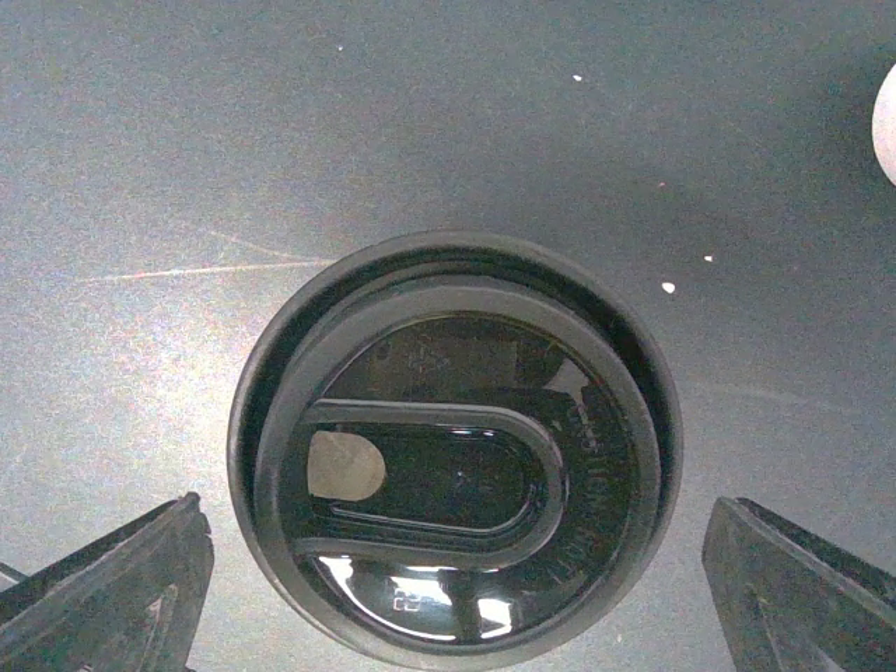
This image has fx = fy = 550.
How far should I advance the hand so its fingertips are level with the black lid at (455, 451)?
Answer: 6mm.
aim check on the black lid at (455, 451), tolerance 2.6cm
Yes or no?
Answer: Yes.
